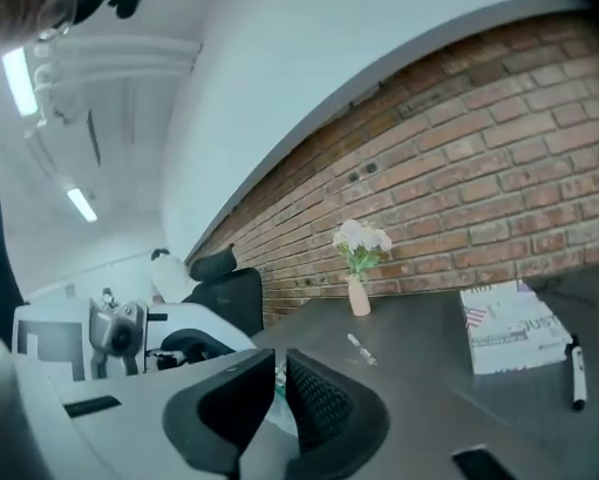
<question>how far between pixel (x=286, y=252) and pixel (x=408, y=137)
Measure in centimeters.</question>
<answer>74.5 centimeters</answer>
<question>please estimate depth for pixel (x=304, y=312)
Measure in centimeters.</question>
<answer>72.4 centimeters</answer>
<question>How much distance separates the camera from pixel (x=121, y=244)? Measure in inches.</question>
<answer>115.8 inches</answer>
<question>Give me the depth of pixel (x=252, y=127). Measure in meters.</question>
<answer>0.733 meters</answer>
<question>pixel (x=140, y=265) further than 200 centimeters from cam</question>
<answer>yep</answer>
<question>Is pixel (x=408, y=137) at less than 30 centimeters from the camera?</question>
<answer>nope</answer>
